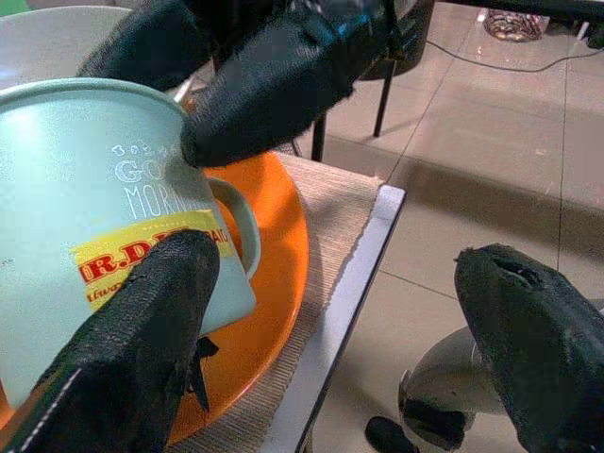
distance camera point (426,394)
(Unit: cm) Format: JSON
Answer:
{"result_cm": 46.4}
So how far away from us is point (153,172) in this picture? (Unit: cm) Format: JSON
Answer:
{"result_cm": 11.1}
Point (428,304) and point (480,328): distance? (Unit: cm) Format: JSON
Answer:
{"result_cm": 91.4}
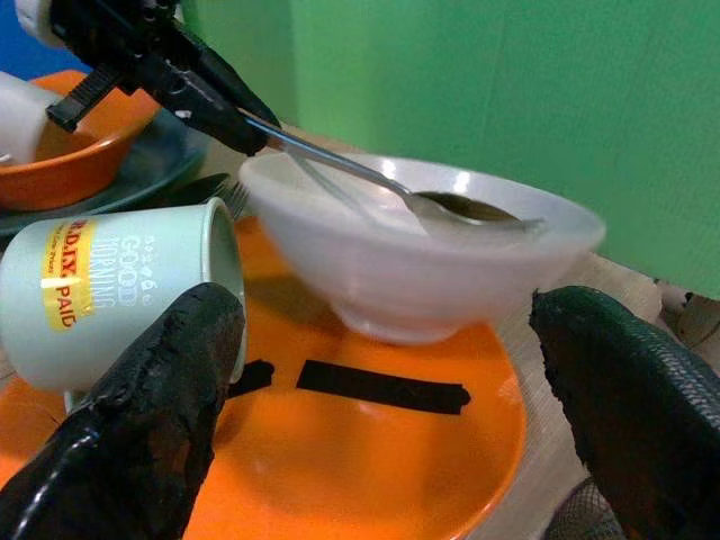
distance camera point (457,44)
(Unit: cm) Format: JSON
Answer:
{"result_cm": 30.2}
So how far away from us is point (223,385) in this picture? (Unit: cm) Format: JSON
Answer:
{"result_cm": 8.5}
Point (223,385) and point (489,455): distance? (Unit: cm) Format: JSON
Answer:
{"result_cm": 12.9}
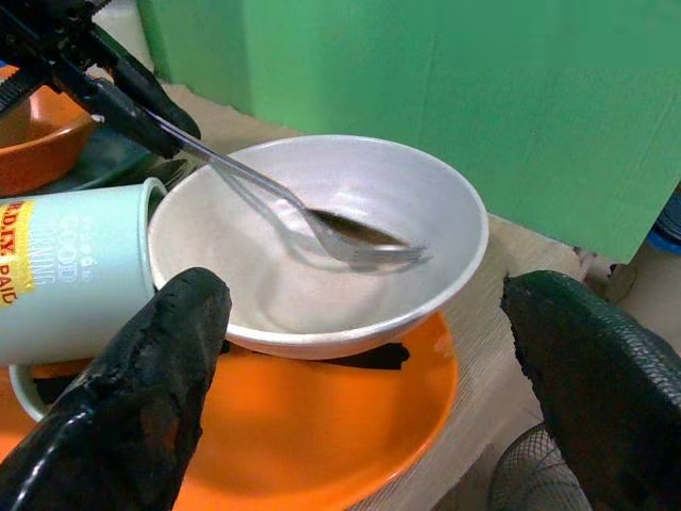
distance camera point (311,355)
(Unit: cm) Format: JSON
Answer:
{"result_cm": 16.7}
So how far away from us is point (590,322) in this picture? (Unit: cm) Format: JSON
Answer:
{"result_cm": 7.3}
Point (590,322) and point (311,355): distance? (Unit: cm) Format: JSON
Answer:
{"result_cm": 11.2}
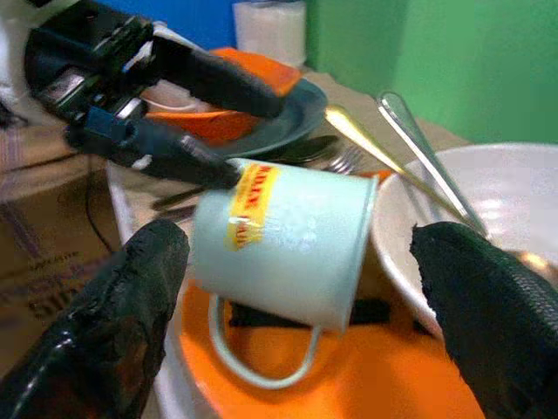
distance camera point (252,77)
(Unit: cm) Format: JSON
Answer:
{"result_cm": 20.5}
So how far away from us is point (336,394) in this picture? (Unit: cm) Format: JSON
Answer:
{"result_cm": 15.9}
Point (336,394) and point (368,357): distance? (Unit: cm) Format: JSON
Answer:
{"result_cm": 2.5}
